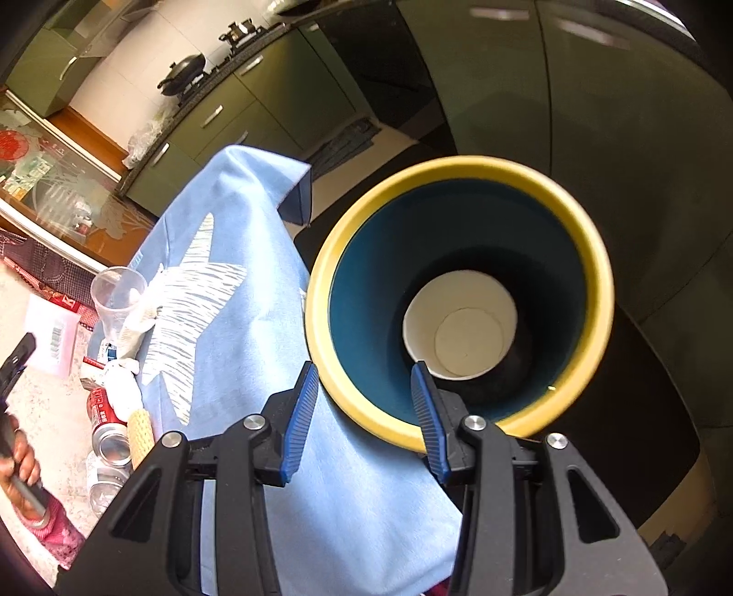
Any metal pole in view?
No.
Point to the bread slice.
I'd need a view that shows the bread slice, and this one doesn't.
Can you see a yellow bin?
Yes.
Distance of the spot at <237, 431> relative to the spot at <367, 279>? In centimeters, please.
22.6 cm or so.
